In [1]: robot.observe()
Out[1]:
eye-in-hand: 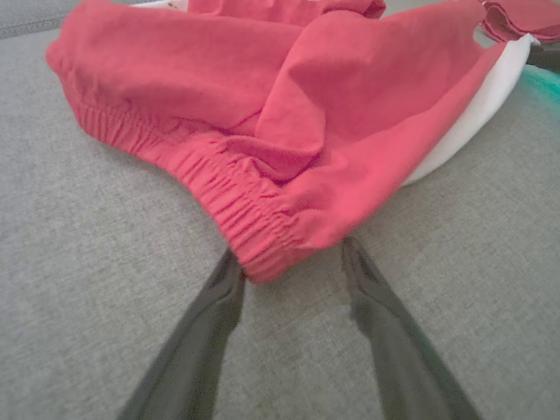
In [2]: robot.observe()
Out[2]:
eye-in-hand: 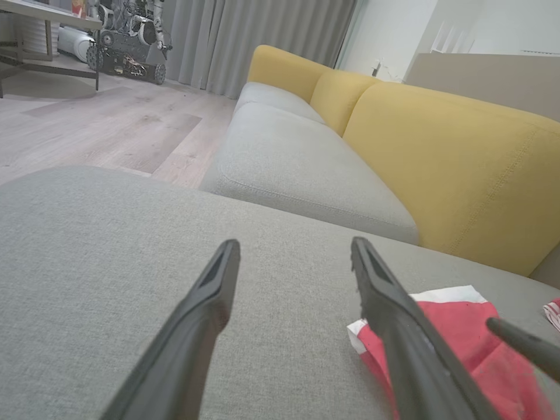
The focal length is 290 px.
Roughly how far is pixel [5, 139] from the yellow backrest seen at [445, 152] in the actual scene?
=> 1.597 metres
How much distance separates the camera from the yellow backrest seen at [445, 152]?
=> 0.775 metres
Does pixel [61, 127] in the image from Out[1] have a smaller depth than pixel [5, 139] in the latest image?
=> Yes
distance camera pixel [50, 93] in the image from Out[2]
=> 1.761 metres
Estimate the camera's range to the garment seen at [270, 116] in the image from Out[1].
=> 0.125 metres
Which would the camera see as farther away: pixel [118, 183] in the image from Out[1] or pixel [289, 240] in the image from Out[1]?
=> Pixel [118, 183] in the image from Out[1]
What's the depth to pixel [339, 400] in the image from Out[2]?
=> 0.208 metres
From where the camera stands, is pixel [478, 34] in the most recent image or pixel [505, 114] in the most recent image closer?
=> Pixel [505, 114] in the most recent image
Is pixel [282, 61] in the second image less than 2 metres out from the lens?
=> No
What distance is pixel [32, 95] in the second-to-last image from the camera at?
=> 0.172 metres
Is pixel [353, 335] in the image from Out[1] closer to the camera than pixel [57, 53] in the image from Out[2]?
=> Yes
